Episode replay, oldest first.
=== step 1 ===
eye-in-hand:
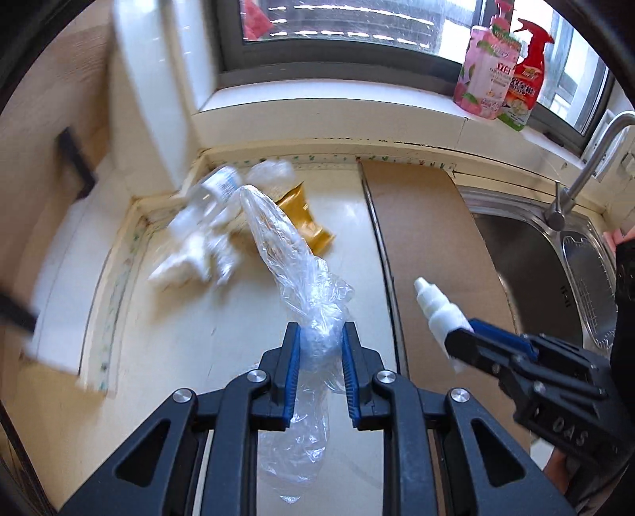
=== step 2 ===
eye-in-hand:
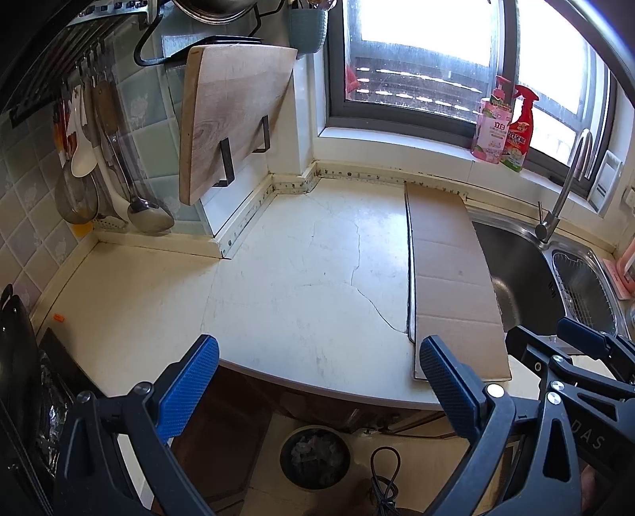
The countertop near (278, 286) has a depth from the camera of 0.392 metres.
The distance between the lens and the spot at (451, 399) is 0.072 metres.
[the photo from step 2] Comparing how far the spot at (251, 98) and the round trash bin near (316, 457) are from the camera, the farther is the round trash bin near (316, 457).
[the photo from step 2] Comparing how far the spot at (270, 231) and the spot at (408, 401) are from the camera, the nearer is the spot at (408, 401).
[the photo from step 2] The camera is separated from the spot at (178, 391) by 0.072 metres.
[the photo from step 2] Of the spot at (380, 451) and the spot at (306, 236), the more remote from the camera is the spot at (380, 451).
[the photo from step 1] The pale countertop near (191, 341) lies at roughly 0.228 metres from the camera.
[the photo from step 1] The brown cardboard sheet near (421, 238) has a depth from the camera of 0.286 metres.
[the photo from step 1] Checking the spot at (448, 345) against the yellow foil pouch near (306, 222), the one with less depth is the spot at (448, 345).
